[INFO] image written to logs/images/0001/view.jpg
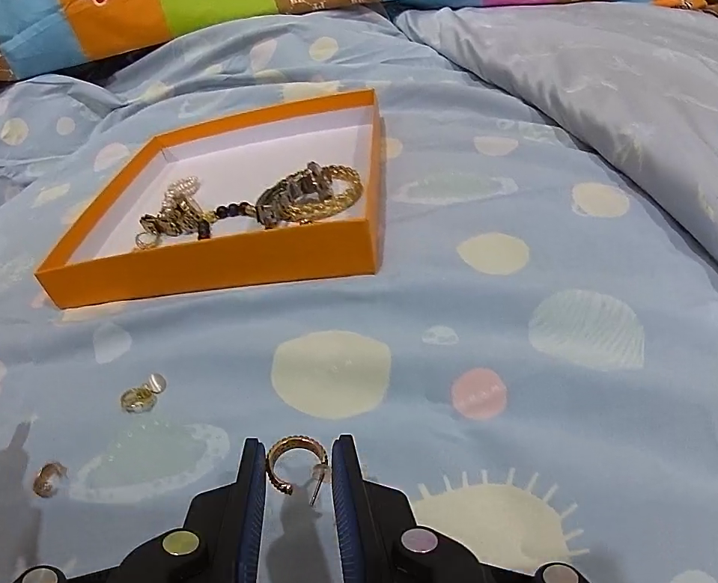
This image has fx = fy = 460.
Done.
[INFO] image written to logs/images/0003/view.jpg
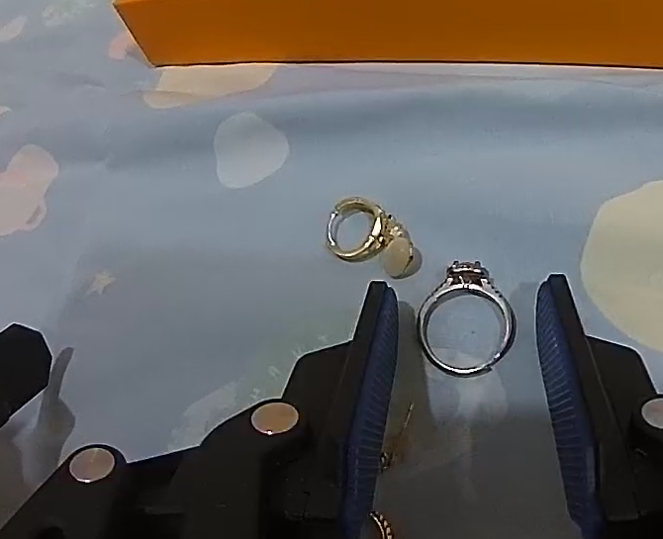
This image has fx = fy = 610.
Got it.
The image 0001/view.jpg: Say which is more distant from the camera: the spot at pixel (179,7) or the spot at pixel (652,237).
spot at pixel (179,7)
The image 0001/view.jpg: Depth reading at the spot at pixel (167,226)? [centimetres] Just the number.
29
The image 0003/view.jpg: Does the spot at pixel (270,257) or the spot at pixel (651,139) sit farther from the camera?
spot at pixel (270,257)
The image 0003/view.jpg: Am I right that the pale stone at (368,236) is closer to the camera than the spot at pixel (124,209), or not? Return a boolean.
True
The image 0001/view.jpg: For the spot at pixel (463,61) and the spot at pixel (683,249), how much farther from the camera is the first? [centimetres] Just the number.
24
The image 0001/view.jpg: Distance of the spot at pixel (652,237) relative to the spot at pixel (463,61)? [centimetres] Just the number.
31
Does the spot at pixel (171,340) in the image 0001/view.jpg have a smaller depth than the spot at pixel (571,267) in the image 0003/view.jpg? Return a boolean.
False
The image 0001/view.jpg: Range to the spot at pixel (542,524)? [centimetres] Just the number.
12
